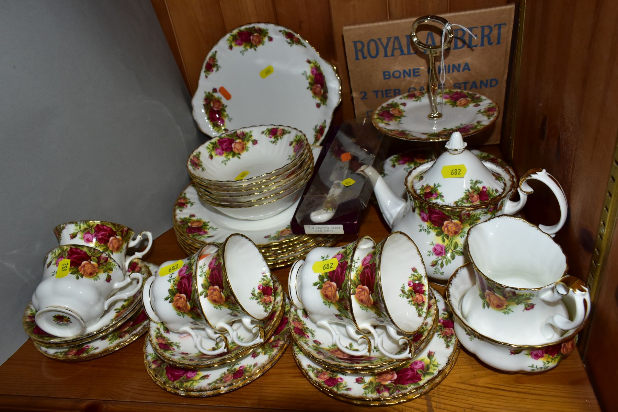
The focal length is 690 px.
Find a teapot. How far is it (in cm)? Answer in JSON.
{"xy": [456, 204], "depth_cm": 76.2}
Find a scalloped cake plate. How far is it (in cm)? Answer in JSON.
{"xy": [266, 83], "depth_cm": 108.3}
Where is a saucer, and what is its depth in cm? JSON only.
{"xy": [392, 379], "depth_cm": 72.8}
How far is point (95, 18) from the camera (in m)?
0.93
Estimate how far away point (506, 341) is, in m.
0.69
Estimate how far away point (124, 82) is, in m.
0.97
